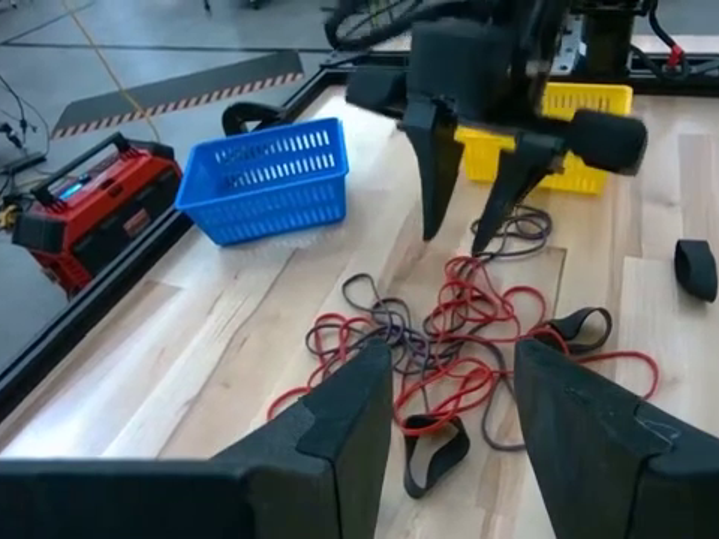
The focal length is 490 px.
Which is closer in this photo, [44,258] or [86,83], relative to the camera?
[44,258]

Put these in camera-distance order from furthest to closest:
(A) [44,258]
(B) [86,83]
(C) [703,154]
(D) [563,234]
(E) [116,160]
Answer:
(B) [86,83] → (E) [116,160] → (A) [44,258] → (C) [703,154] → (D) [563,234]

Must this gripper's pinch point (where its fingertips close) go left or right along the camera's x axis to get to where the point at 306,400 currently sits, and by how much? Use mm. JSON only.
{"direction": "left", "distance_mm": 30}

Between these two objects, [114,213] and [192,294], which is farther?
[114,213]

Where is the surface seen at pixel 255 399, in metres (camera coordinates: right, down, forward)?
(-0.070, 0.089, 0.339)

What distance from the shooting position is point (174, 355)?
0.384 meters

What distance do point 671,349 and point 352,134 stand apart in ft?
1.362

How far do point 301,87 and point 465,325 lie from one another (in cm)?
45.5

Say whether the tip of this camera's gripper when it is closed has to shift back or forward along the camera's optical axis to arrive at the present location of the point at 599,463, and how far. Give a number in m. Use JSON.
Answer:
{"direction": "back", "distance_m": 0.044}

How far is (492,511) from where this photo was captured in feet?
0.832

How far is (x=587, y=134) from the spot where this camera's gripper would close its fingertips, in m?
0.194

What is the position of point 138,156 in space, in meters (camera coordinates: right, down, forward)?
(-0.722, -0.372, 1.678)

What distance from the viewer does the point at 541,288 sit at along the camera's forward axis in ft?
1.168

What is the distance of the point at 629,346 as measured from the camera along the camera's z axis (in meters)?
0.306

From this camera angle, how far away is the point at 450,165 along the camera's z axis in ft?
1.063

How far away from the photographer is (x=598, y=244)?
37.6cm

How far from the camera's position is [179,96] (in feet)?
9.863

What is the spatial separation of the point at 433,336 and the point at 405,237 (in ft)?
0.376

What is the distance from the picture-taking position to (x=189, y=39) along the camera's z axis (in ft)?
12.279

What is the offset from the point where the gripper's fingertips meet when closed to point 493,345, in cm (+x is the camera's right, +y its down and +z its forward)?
(7.1, 3.2, 21.9)

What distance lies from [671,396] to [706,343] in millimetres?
50

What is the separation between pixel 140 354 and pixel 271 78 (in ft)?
9.331

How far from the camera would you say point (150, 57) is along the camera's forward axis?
3609mm

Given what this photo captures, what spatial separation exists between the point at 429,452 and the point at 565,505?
0.220 metres

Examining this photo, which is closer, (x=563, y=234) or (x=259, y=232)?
(x=563, y=234)

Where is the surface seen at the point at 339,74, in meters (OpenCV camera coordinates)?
(-0.027, -0.271, 0.682)

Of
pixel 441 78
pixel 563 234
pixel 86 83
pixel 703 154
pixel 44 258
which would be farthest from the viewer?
pixel 86 83
